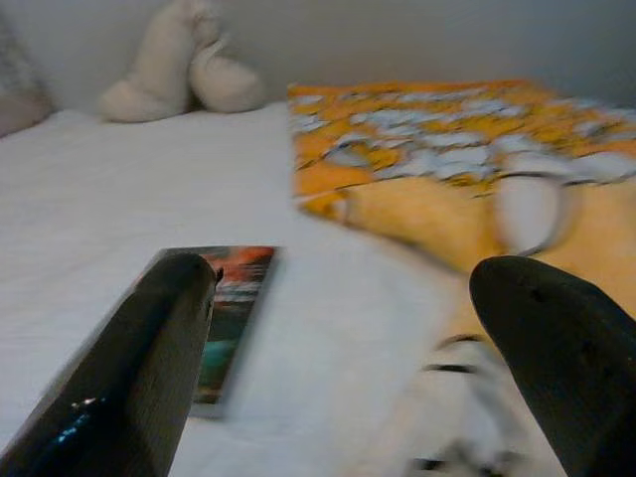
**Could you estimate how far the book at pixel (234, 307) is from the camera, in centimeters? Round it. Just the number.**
37

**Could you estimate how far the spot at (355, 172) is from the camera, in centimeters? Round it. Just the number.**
63

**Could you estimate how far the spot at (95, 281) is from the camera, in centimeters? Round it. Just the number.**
44

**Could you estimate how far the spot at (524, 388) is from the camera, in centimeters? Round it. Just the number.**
9

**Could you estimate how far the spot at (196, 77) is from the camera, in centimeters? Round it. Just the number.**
115

